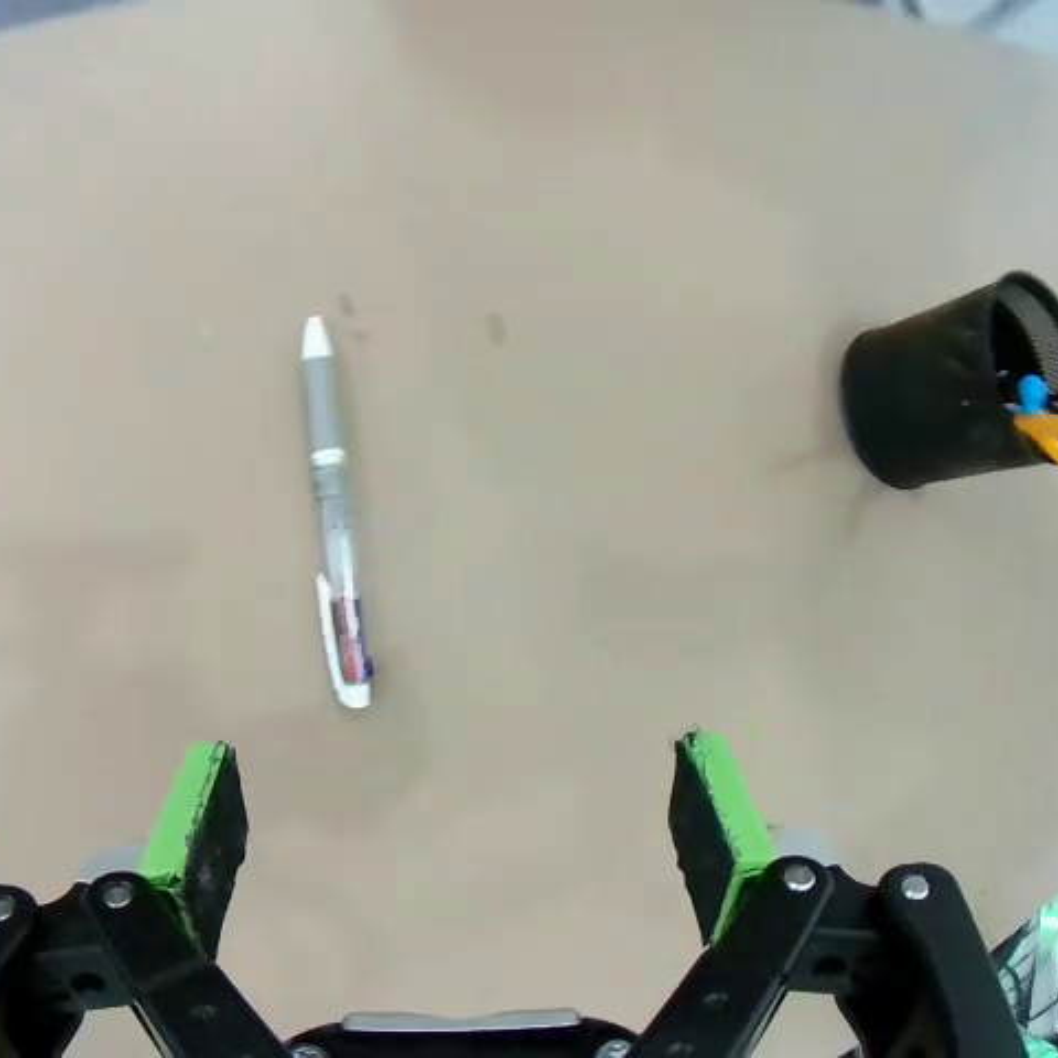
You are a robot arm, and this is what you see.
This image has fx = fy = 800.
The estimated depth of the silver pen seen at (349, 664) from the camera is 28.0 centimeters.
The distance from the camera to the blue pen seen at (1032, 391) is 22.4 centimeters.
